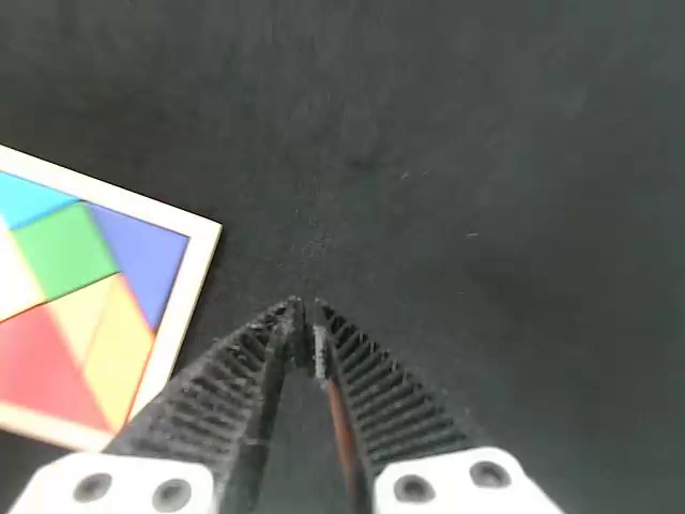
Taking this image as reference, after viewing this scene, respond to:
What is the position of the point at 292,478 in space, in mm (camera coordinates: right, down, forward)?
(-22, 118, 252)

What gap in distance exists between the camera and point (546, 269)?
272 mm

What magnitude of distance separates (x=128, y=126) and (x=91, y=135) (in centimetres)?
1.8

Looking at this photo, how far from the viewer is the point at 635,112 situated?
278 mm

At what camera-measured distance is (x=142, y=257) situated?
0.782ft

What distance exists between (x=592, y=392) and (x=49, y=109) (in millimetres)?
323

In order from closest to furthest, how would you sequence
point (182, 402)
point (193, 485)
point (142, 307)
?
point (193, 485), point (182, 402), point (142, 307)

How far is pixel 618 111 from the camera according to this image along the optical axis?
277 mm

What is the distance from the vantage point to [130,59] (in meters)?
0.242

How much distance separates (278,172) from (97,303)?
0.109 meters

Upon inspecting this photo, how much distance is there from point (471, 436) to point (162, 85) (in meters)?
0.225

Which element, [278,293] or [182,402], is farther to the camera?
[278,293]

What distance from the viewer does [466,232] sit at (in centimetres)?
26.6

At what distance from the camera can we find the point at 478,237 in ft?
0.875

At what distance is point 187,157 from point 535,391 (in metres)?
0.225

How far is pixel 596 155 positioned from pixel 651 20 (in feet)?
0.286

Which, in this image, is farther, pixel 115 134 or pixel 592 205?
pixel 592 205

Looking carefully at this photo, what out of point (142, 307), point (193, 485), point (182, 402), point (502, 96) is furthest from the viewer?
point (502, 96)

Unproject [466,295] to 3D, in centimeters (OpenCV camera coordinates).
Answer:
(7.1, 2.5, 26.6)

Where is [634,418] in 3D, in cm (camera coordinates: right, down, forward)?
(17.1, 9.7, 28.0)

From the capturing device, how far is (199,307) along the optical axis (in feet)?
0.807

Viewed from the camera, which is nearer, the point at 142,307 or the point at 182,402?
the point at 182,402

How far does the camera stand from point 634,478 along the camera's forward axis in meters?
0.279
